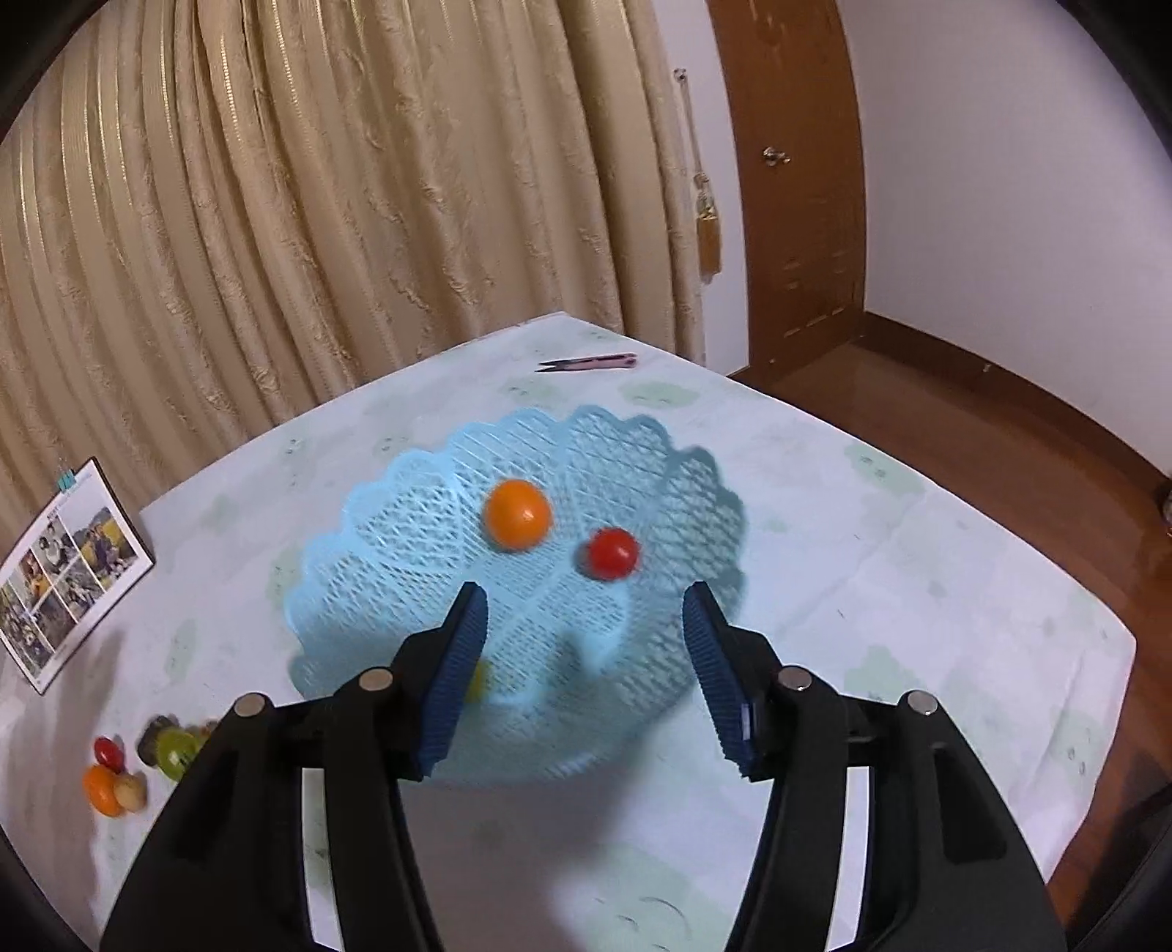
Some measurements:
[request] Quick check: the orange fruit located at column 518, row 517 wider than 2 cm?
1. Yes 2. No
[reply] 1.
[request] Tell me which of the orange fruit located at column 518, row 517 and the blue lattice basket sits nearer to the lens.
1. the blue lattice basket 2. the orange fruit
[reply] 1.
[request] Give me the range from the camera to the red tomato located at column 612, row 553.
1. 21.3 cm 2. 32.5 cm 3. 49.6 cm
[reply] 1.
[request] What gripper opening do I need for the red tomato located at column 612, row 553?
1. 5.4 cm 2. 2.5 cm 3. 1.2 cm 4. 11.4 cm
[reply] 2.
